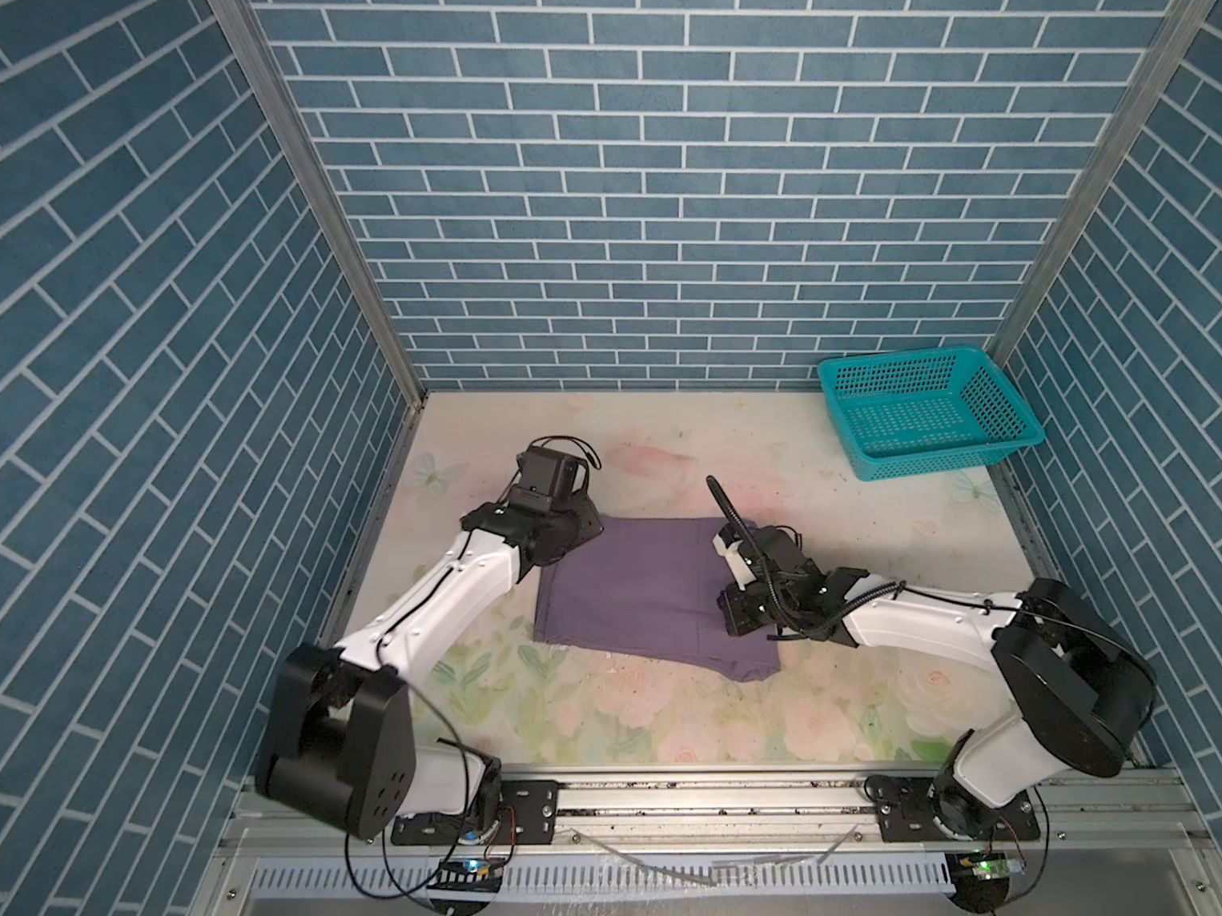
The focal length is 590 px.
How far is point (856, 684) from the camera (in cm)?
86.4
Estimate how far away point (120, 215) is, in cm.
59.7
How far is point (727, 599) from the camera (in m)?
0.793
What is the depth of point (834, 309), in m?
1.115
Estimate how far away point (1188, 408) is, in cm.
76.4
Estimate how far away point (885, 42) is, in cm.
77.8
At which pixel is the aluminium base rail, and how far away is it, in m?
(809, 817), 0.765 m
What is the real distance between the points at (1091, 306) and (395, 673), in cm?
107.9
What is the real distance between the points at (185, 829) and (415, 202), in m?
0.888
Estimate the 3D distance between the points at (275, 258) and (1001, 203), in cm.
110.9
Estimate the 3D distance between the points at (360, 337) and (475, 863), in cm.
85.8
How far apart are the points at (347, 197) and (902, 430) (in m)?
1.070
